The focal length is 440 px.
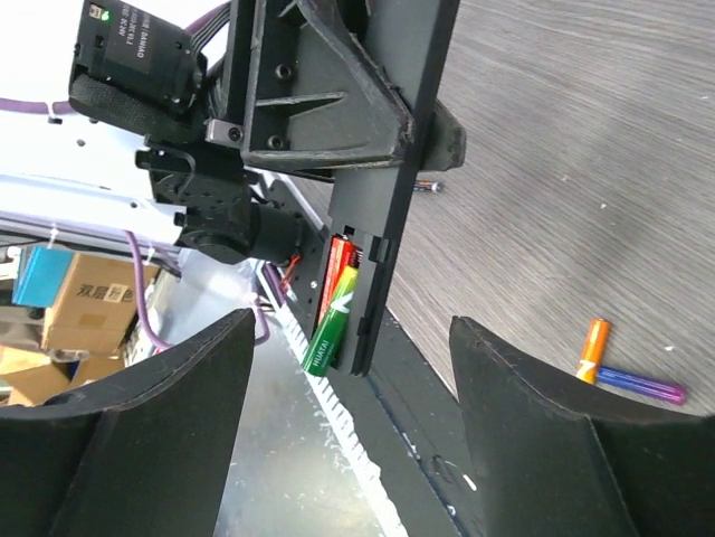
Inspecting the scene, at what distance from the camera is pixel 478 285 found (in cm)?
33.8

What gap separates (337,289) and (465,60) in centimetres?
31.1

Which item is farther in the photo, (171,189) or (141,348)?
(141,348)

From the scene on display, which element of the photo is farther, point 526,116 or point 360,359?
point 526,116

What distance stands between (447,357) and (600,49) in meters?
0.247

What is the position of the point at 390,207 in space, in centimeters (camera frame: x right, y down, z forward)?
(1.0, -2.0, 14.6)

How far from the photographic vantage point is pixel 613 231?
0.273 m

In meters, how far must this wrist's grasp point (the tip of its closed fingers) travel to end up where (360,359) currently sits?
0.020

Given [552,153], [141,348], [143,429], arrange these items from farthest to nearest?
[141,348]
[552,153]
[143,429]

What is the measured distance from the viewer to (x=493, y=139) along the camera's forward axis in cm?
35.1

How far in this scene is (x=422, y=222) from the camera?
0.391 meters

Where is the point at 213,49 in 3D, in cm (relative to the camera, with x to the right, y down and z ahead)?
(-8.4, -12.6, 25.1)

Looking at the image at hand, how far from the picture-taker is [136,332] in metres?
0.888

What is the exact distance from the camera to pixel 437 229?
37.7 cm

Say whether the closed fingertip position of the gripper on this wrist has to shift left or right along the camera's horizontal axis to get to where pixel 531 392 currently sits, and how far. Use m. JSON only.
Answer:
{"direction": "right", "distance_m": 0.035}

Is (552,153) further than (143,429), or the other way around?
(552,153)

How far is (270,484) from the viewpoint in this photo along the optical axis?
18.89 inches

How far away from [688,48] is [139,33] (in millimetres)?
313

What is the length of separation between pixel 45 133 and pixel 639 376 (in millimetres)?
386

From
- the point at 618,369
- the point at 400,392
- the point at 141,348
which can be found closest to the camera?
the point at 618,369

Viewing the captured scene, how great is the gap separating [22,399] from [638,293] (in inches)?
132.40

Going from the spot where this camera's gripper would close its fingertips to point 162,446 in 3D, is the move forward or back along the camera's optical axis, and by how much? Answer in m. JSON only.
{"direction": "back", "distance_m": 0.070}

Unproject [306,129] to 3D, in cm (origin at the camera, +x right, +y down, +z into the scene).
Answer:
(-2.1, -5.5, 17.4)

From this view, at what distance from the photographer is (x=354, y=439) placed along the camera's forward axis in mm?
402

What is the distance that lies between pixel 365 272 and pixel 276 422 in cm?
39.3

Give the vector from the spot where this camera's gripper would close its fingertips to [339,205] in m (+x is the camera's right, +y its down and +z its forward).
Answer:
(-0.005, -0.042, 0.020)

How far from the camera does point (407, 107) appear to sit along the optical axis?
0.466 ft
